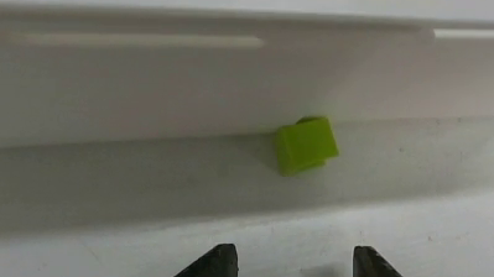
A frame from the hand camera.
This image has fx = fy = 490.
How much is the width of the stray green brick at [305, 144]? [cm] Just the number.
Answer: 1.9
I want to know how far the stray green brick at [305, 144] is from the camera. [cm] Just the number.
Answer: 15.2
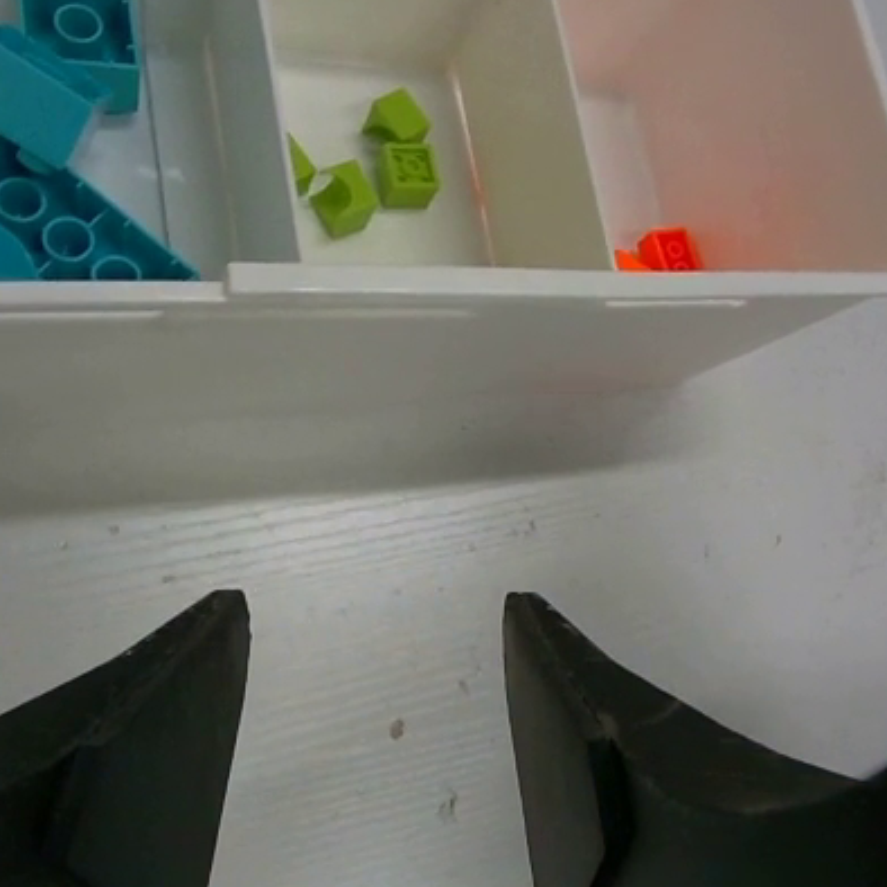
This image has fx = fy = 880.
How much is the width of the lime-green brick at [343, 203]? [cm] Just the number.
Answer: 1.8
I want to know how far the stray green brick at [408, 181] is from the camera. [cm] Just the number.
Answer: 28.4
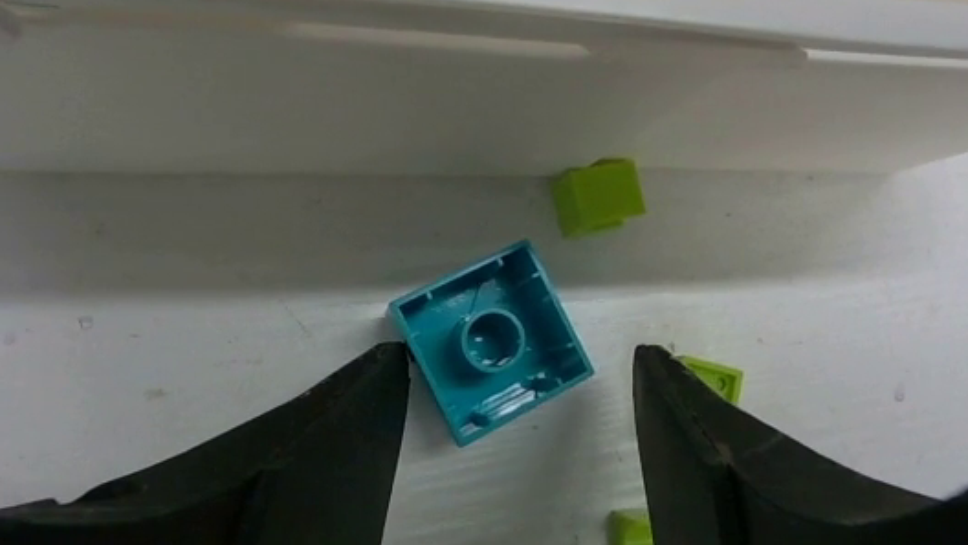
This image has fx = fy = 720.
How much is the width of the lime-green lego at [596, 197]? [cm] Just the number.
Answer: 2.0
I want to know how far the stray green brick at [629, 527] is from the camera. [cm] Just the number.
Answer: 16.3
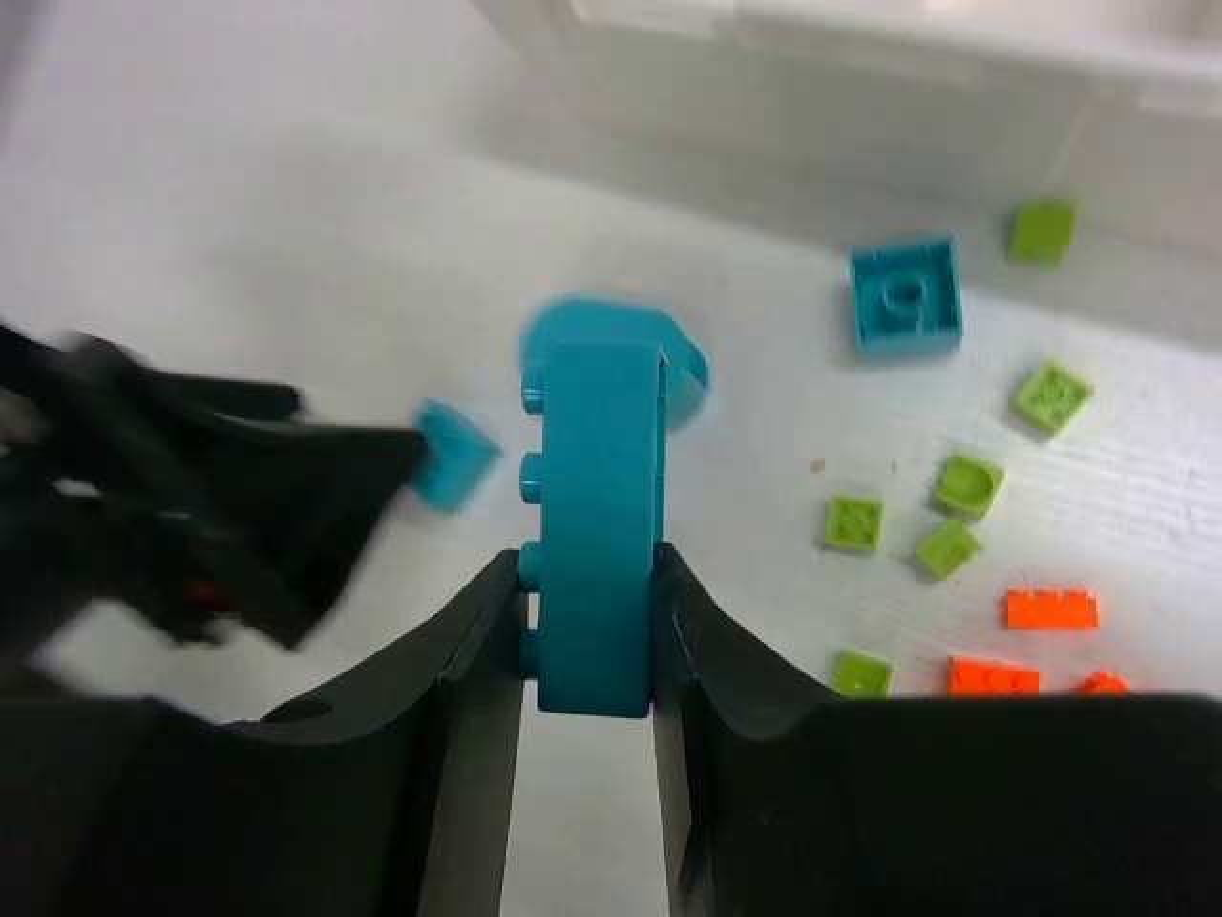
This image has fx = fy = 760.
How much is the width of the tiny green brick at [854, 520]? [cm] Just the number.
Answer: 1.6
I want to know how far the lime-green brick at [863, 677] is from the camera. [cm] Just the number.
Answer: 23.5
